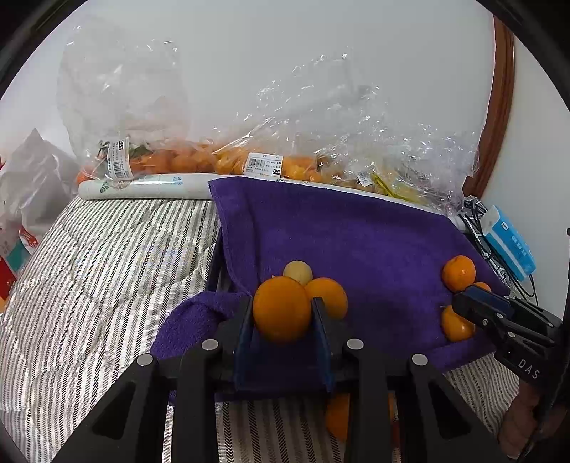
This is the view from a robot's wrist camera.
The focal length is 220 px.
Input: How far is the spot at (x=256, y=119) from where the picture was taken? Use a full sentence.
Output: In camera coordinates, the spot at (x=256, y=119) has a depth of 11.8 in.
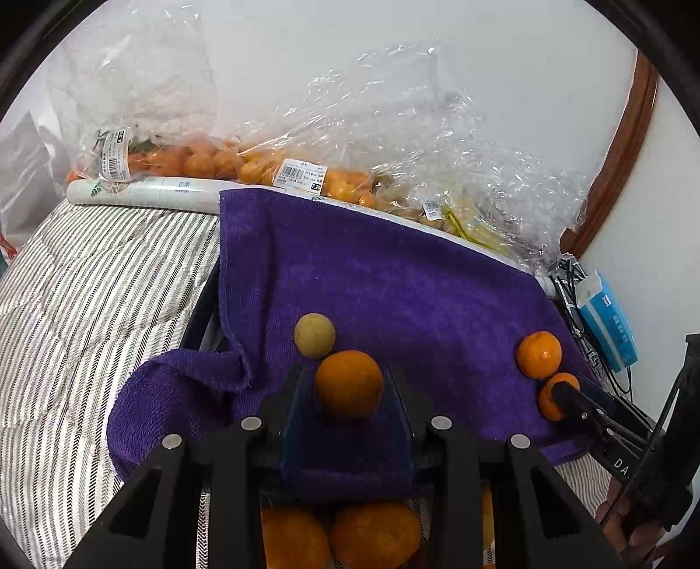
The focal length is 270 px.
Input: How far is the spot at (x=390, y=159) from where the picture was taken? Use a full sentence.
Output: In camera coordinates, the spot at (x=390, y=159) has a depth of 11.6 in.
